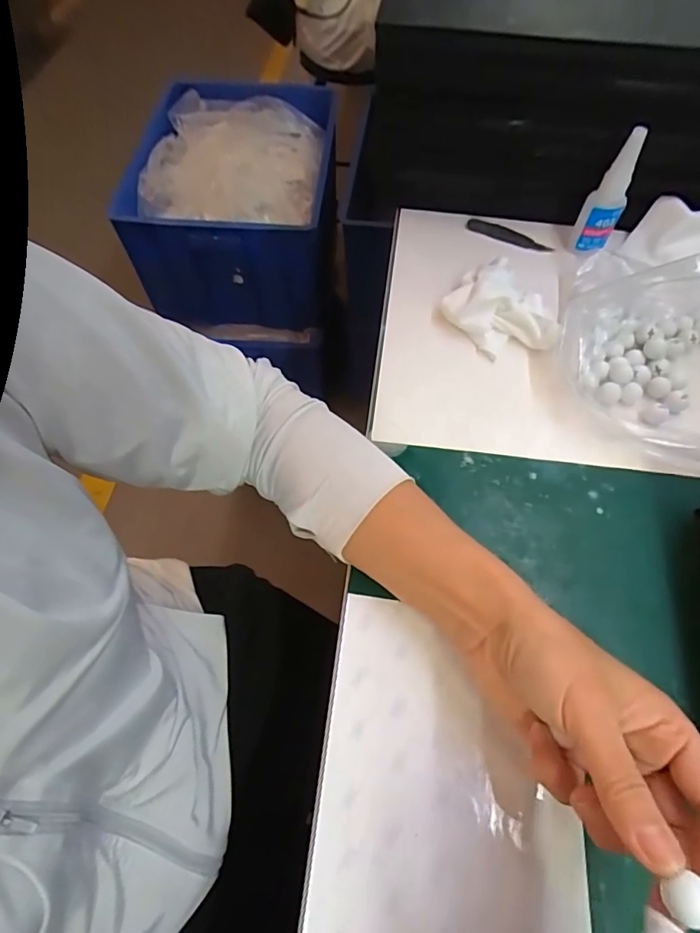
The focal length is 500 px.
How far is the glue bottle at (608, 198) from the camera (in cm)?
42.7
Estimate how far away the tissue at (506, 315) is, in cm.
41.4
